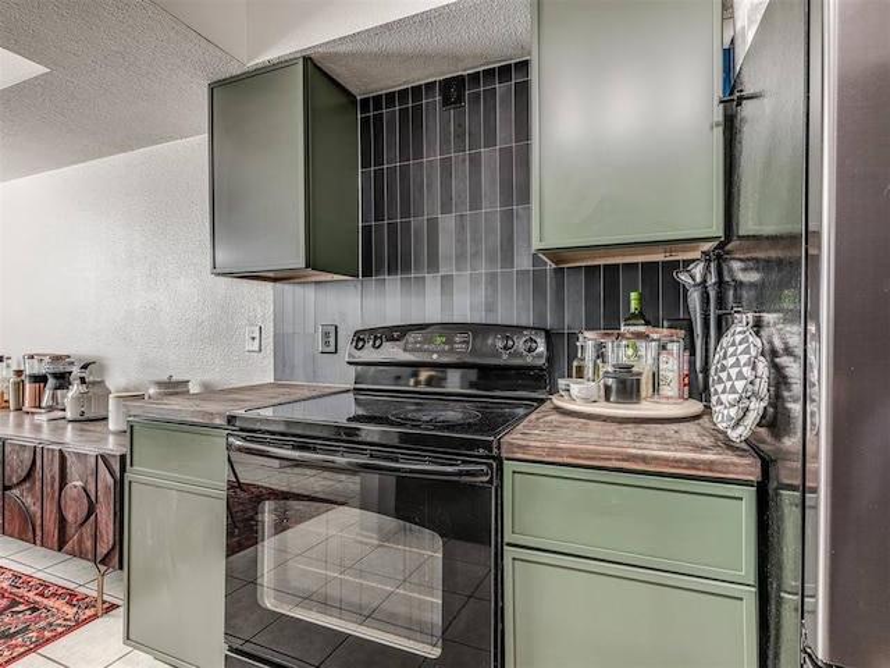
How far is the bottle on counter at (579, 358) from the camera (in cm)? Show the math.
Edge pixels: (579, 332), (578, 379)
Physical size ~ 15.8 cm
Size in pixels = sqrt((579 - 578)**2 + (379 - 332)**2) = 47 px
Focal length ~ 490 px
Depth = focal length * physical size / size in pixels = 490 * 15.8 / 47 = 164.7 cm
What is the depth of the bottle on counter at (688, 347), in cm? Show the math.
Edge pixels: (673, 317), (700, 398)
Physical size ~ 26.9 cm
Size in pixels = sqrt((700 - 673)**2 + (398 - 317)**2) = 85 px
Depth = focal length * physical size / size in pixels = 490 * 26.9 / 85 = 155.1 cm
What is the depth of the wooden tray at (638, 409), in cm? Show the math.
Edge pixels: (552, 405), (703, 412)
Physical size ~ 39.2 cm
Size in pixels = sqrt((703 - 552)**2 + (412 - 405)**2) = 151 px
Depth = focal length * physical size / size in pixels = 490 * 39.2 / 151 = 127.2 cm
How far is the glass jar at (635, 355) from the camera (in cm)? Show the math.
Edge pixels: (643, 331), (641, 399)
Physical size ~ 20.6 cm
Size in pixels = sqrt((643 - 641)**2 + (399 - 331)**2) = 68 px
Depth = focal length * physical size / size in pixels = 490 * 20.6 / 68 = 148.4 cm
